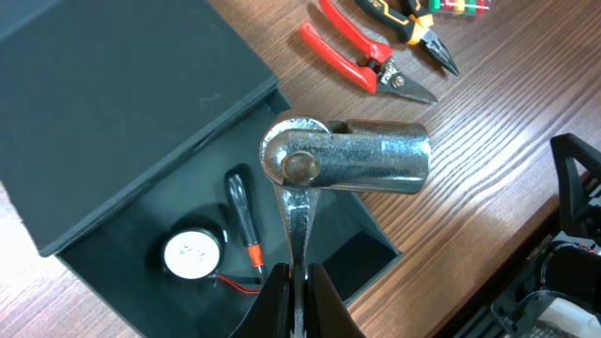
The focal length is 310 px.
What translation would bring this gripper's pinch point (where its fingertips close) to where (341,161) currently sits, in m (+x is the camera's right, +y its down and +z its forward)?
(0.010, -0.036, -0.026)

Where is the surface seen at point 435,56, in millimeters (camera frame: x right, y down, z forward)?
(143, -121, 324)

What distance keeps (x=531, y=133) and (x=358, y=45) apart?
25.5 cm

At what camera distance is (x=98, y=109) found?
0.223 metres

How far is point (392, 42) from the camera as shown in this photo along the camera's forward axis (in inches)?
12.72

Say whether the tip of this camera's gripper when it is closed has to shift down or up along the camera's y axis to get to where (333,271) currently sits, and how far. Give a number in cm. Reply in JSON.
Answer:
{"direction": "down", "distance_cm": 6.8}

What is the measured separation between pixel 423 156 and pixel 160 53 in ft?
0.748

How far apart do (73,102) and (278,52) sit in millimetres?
177

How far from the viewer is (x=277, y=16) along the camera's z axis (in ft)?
0.964

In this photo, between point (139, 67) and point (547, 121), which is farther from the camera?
point (547, 121)

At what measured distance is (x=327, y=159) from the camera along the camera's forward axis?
0.069 metres

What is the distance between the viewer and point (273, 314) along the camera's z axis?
0.207ft

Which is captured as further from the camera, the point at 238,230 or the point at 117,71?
the point at 238,230

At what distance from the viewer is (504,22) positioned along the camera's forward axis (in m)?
0.352

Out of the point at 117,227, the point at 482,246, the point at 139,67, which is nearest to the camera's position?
the point at 139,67

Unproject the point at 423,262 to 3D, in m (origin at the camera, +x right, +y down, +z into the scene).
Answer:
(0.147, 0.110, 0.363)

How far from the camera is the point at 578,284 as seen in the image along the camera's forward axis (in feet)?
1.074

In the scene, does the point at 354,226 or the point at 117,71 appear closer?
the point at 117,71

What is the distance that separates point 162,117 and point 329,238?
0.204 meters

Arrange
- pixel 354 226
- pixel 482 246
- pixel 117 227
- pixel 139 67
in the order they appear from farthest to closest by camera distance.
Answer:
pixel 482 246 → pixel 354 226 → pixel 117 227 → pixel 139 67

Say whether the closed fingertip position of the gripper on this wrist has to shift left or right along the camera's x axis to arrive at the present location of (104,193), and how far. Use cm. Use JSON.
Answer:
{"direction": "left", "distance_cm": 13.3}

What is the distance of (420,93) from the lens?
32.7 centimetres

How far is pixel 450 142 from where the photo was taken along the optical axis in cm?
35.3

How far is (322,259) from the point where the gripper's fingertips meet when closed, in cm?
24.4

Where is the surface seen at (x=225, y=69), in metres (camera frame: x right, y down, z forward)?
(-0.055, -0.074, 0.224)

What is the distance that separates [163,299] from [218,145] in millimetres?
154

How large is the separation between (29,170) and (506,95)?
473mm
